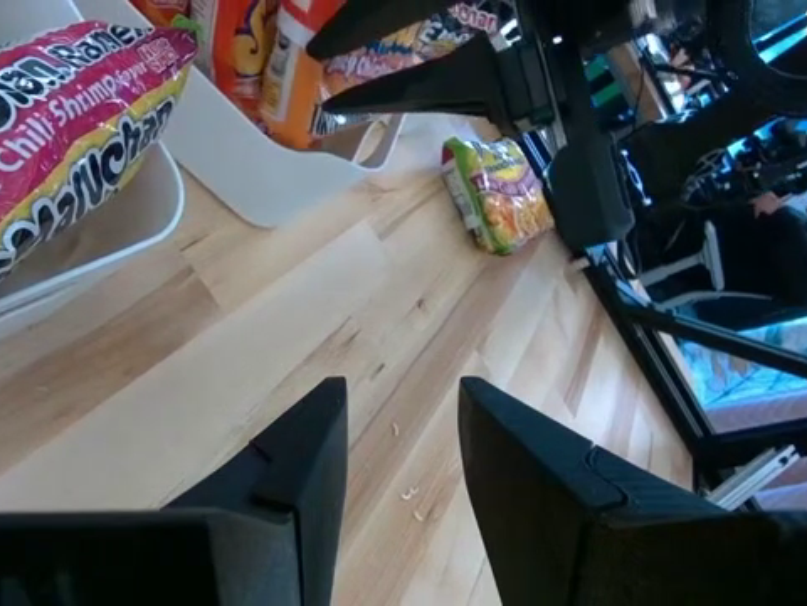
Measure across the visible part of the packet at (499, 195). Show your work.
True span ≈ 10.3 cm
Endpoints: (472, 141), (524, 245)
Apparent span = √((524 - 472)² + (245 - 141)²) = 116 px
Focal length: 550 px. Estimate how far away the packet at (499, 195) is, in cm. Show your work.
Distance = focal length × true span / apparent span = 550 × 10.3 / 116 = 48.8 cm
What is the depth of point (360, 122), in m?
0.27
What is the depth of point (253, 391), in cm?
27.0
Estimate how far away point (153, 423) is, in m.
0.23
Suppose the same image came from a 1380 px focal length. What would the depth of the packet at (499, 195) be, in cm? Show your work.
Distance = focal length × true span / apparent span = 1380 × 10.3 / 116 = 122.5 cm
